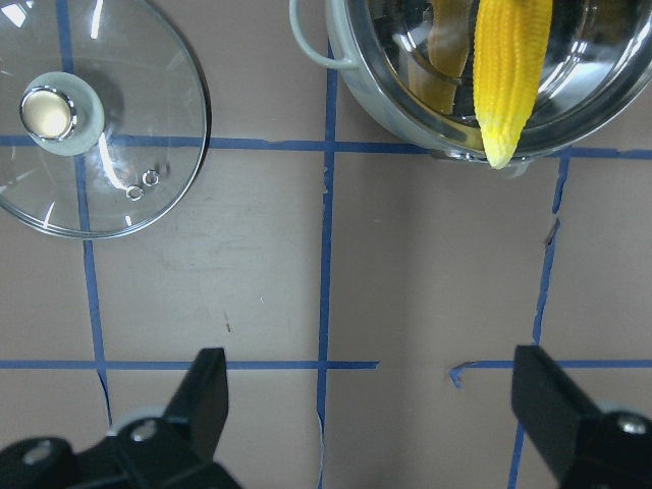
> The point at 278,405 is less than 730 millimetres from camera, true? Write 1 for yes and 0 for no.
1
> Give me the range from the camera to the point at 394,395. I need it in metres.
approximately 0.536 metres
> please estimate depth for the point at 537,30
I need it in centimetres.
approximately 28.4 centimetres
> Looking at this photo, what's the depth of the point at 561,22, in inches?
approximately 15.1 inches
